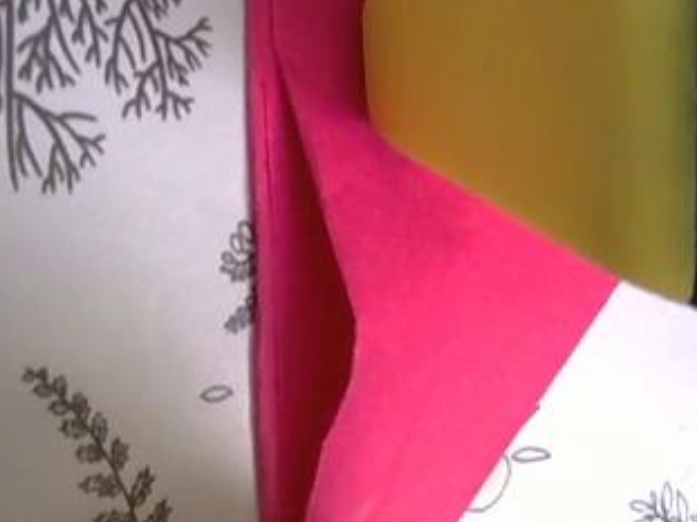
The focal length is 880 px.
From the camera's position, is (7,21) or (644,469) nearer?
(7,21)

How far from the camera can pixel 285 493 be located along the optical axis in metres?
0.091

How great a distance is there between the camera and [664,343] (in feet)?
0.416

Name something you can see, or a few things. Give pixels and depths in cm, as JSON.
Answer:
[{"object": "paper", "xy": [447, 323], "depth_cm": 9.9}]

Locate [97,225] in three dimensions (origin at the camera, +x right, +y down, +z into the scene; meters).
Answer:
(-0.022, -0.003, 0.076)

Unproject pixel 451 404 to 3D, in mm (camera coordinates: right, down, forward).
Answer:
(12, 17, 102)

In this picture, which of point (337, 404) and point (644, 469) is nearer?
point (337, 404)

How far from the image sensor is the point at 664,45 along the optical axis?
0.055 metres

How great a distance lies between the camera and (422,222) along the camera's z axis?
9.5 cm

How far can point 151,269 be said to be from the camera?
0.079 meters

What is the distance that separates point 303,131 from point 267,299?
0.055ft

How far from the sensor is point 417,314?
3.80 inches

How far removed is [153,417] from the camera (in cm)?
8.1

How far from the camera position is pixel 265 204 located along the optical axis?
0.084m

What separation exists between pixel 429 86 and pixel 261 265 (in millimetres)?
23

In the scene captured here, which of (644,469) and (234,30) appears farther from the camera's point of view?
(644,469)

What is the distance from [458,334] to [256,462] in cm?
2.8
